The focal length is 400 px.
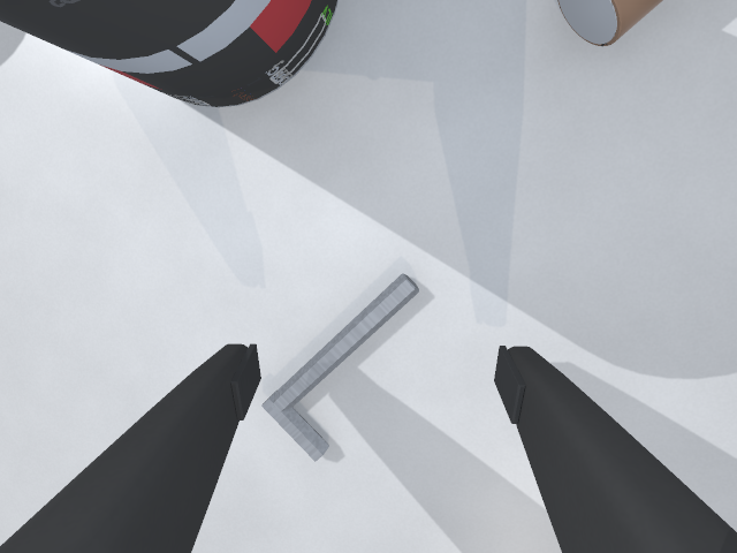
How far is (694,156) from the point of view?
0.093 m

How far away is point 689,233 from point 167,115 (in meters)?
0.139

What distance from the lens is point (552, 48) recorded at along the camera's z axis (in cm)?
9.4

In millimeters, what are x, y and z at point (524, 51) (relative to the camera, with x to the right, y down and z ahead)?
(37, -54, 95)

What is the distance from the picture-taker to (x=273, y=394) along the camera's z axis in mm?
115

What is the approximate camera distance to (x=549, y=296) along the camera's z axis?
0.103 metres

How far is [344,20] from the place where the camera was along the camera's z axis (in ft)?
0.328

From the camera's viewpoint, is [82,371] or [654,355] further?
[82,371]

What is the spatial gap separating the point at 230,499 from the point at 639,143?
154 millimetres

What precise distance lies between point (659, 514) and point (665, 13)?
0.102 meters

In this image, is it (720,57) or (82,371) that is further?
(82,371)

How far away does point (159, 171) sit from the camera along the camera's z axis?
0.114 metres

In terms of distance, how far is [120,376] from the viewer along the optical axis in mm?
128

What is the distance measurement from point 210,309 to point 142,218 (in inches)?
1.32

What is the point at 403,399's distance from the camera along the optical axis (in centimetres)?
11.3

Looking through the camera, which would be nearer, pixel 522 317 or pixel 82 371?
pixel 522 317

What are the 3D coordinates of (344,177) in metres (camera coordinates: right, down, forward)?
(-0.006, -0.026, 0.106)
